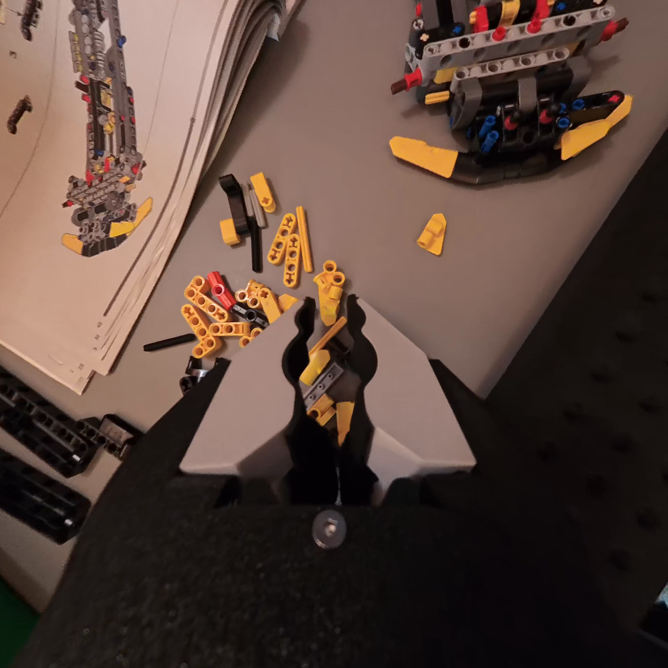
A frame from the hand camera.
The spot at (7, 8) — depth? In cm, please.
It's 17.4cm away.
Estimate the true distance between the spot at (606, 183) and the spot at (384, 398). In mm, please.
Approximately 181mm.
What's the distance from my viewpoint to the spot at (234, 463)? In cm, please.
Estimated at 6.4cm.
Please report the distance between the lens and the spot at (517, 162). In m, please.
The camera is 0.152m from the spot at (517, 162).
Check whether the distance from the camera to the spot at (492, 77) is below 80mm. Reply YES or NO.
NO
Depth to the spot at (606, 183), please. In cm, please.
Depth: 15.2cm.
